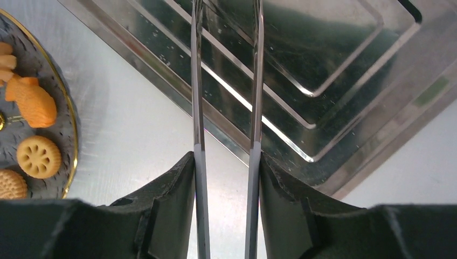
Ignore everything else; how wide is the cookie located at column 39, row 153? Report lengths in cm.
I'd put it at 4.5 centimeters.
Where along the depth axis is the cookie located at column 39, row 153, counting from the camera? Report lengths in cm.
It's 23.4 centimeters away.
